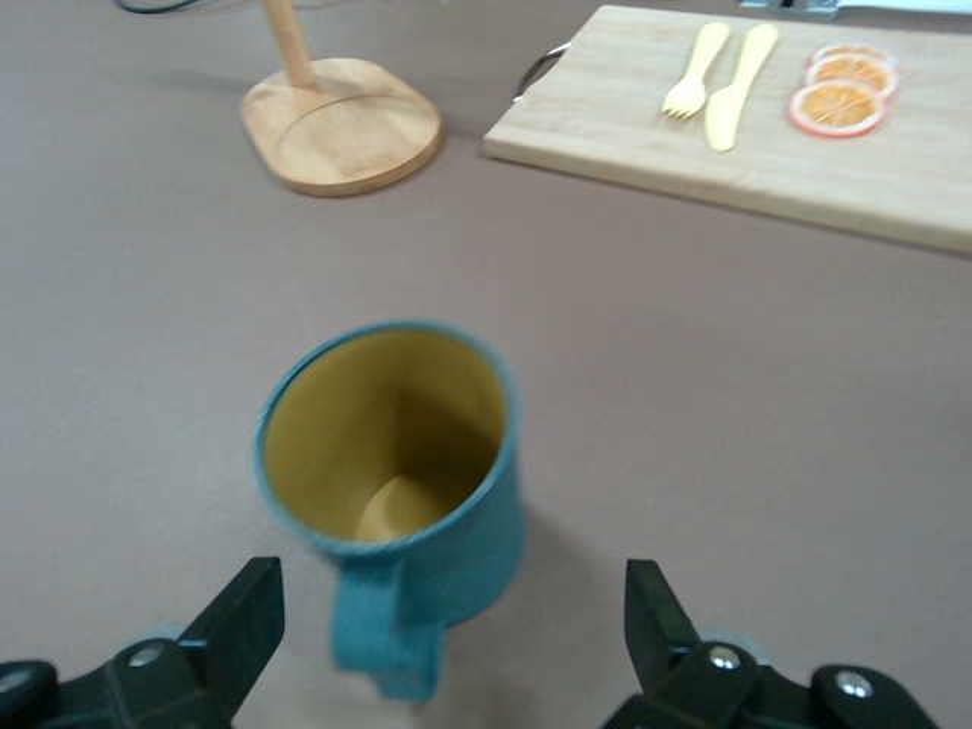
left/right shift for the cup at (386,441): left by 33mm
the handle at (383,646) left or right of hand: left
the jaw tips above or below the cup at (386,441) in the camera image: below
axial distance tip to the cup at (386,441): 84mm
